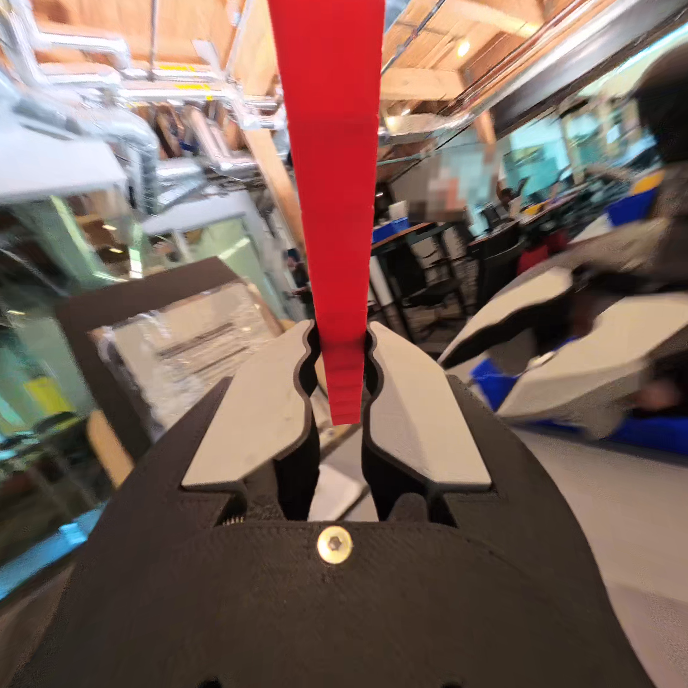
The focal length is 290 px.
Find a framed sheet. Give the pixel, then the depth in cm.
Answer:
(178, 353), 43.6 cm

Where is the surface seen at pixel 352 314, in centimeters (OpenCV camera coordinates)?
(0.3, -1.1, 10.6)

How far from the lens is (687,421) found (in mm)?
335

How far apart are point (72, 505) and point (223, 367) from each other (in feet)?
13.707

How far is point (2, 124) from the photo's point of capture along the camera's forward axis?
1838mm

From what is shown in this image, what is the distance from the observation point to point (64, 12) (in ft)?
6.608

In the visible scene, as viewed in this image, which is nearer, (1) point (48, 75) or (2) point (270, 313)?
(2) point (270, 313)

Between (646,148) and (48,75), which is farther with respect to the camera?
(646,148)

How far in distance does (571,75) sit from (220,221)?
5820mm

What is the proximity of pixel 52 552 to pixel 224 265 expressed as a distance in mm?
3250

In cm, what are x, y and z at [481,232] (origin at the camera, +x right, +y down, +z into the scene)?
(226.9, -183.8, 475.3)

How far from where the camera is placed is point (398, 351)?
106 millimetres

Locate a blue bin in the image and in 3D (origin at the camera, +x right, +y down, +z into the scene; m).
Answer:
(495,387), at (0.273, 0.079, 0.521)

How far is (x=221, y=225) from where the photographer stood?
445.6 cm

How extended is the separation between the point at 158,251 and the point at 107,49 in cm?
248.4

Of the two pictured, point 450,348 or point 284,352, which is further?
point 450,348

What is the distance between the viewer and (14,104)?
176.9cm

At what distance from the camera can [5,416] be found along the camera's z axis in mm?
4183

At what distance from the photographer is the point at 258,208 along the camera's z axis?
4471mm

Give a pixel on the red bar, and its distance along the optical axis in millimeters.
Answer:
[331, 186], 68 millimeters
